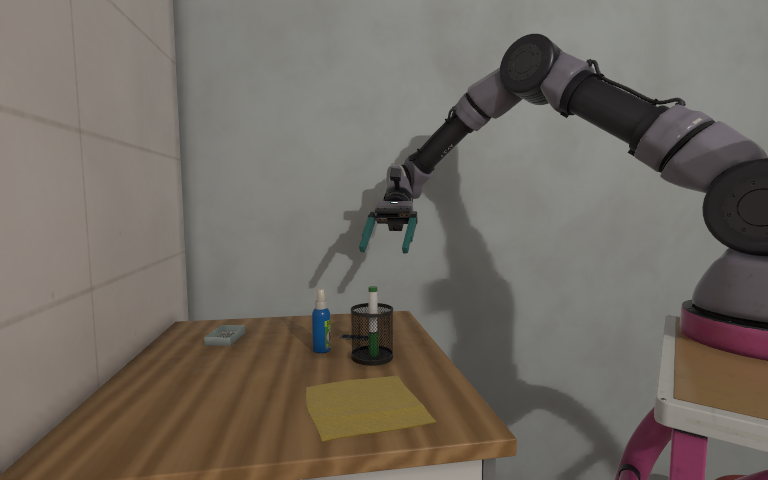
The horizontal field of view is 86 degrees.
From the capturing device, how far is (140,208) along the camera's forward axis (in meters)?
0.845

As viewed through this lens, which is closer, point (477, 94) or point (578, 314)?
point (477, 94)

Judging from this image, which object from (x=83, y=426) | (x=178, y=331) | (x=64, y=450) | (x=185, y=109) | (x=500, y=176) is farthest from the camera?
(x=500, y=176)

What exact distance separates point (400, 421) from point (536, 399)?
962 millimetres

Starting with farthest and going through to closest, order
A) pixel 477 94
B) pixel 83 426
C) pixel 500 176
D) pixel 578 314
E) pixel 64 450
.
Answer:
pixel 578 314 → pixel 500 176 → pixel 477 94 → pixel 83 426 → pixel 64 450

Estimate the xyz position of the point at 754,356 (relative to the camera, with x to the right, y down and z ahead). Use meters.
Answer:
(0.465, 0.146, 0.516)

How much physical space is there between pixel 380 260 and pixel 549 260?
21.49 inches

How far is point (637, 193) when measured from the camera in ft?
4.400

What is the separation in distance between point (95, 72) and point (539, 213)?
3.800 feet

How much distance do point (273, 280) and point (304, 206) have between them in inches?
9.03

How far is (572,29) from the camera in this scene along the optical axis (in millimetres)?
1250

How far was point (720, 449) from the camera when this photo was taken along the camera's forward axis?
149.8 centimetres

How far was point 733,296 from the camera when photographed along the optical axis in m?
0.539

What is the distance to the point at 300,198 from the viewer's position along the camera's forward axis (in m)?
1.166

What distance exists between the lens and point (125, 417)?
580 mm

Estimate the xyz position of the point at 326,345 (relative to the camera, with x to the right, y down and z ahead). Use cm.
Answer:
(-11.4, 21.0, 81.9)

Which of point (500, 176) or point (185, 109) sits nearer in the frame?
point (185, 109)

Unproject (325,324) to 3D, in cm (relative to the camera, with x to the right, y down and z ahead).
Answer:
(-11.6, 16.7, 81.4)

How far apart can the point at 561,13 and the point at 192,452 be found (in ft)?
4.664

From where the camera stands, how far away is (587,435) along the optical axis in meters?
1.399

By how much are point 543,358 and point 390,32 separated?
1.110 m

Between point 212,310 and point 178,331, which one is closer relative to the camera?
point 178,331

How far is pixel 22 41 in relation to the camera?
0.510 meters
